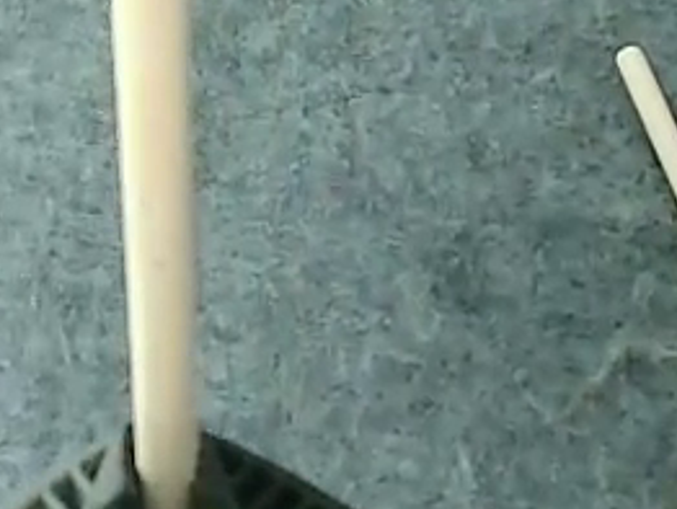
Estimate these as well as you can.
Operator: What distance is the single chopstick at (143, 96) from the camera at? Roughly is fine. Write numbers in words.
Robot: ten centimetres
Operator: What distance is point (76, 34) from the camera at? Roughly is fine. Write numbers in words.
Robot: twenty-five centimetres
Operator: What distance is point (208, 391) from the camera at? Roughly is fine. Write numbers in words.
Robot: twenty-four centimetres
Operator: What distance is point (236, 117) from the camera at? Roughly is fine. Write numbers in words.
Robot: twenty-five centimetres
Operator: What distance is point (210, 342) from the camera at? Roughly is fine. Write numbers in words.
Robot: twenty-four centimetres
Operator: What distance is point (621, 342) from the camera at? Roughly is fine. Write numbers in words.
Robot: twenty-four centimetres
Operator: At what distance from the camera does point (510, 236) appear? Roughly is fine. Write numbers in words.
Robot: twenty-four centimetres
Operator: Depth to point (241, 280), please. Roughly is fine. Write numbers in words.
Robot: twenty-four centimetres
